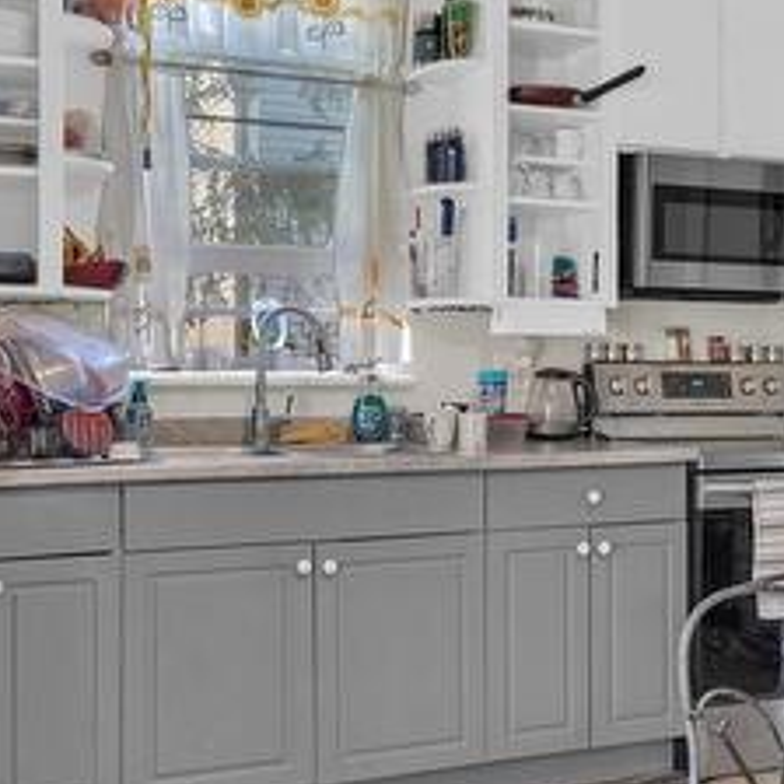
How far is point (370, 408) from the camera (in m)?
3.514
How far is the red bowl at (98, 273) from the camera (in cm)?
319.3
